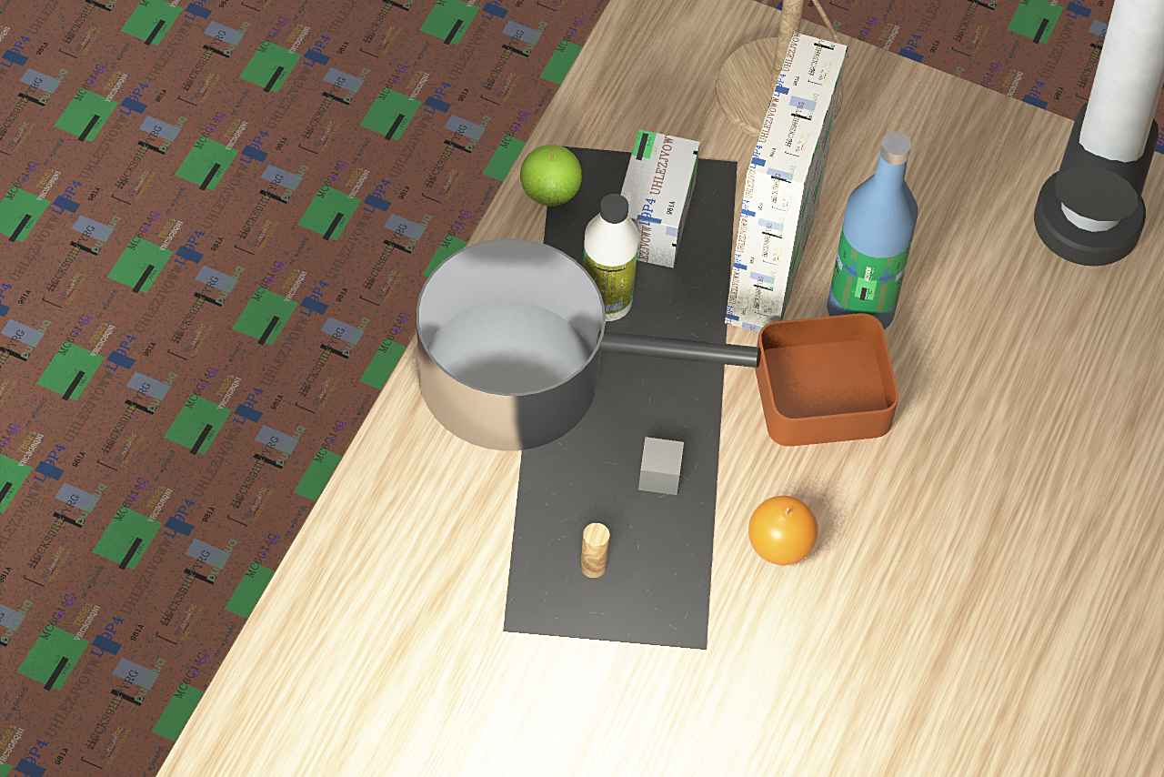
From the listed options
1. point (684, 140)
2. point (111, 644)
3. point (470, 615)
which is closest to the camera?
point (470, 615)

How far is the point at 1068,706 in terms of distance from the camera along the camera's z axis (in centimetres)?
315.2

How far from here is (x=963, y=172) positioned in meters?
3.51

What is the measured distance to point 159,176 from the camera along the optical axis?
13.975ft

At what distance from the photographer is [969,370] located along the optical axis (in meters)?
3.37

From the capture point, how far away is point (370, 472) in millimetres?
3264

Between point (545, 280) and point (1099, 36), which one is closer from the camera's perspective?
point (545, 280)

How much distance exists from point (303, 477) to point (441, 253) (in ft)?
1.31

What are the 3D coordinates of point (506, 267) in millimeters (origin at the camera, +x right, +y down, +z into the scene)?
(-82, -132, 3330)

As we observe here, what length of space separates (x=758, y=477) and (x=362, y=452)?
0.42 m

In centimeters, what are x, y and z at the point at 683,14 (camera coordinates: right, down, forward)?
(12.0, -44.1, 362.0)

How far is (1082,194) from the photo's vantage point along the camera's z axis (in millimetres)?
3361

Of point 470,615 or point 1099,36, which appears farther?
point 1099,36

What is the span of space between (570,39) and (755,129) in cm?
95.4

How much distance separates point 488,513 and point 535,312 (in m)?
0.26

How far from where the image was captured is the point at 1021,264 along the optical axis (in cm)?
344.7

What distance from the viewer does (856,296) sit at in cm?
332.7
